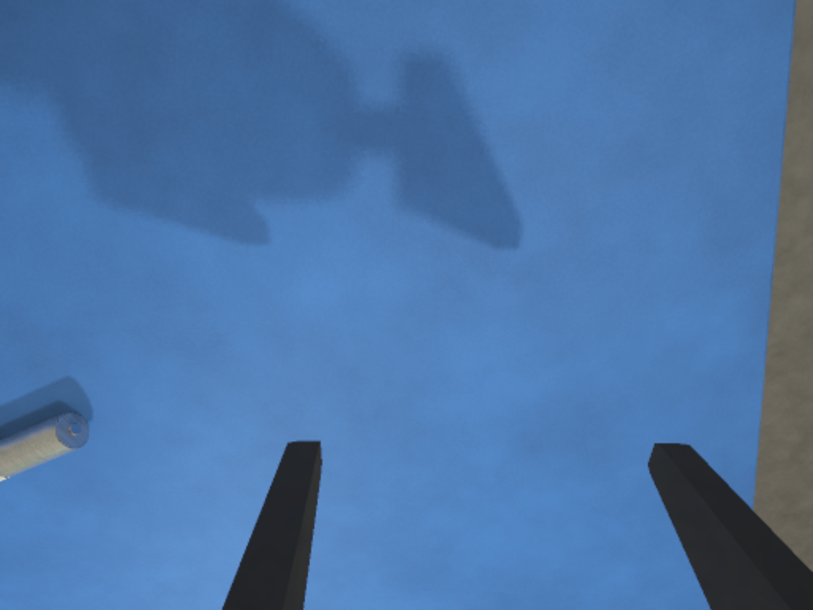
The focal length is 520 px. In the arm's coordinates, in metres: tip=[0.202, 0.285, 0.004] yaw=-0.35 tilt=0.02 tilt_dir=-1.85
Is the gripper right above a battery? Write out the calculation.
Battery: pixel (42, 443)
Spot straight below the gripper: (453, 288)
Offset right in the picture ~ -0.145 m
Offset up in the picture ~ -0.058 m
Picture right, in the arm's axes = (cos(yaw), sin(yaw)) = (cos(-0.35), sin(-0.35)) = (0.939, -0.343)
Picture up, in the arm's axes = (-sin(yaw), cos(yaw)) = (0.343, 0.939)
Move = offset right * picture right + offset up * picture up = -0.145 * (0.939, -0.343) + (-0.058) * (0.343, 0.939) = (-0.156, -0.005) m
Goal = tip + move = (0.202, 0.285) + (-0.156, -0.005) = (0.046, 0.280) m
Length of the move = sqrt((-0.156)**2 + (-0.005)**2) = 0.156 m
Lined up (within 0.02 m)? 0.156 >= 0.02, so no
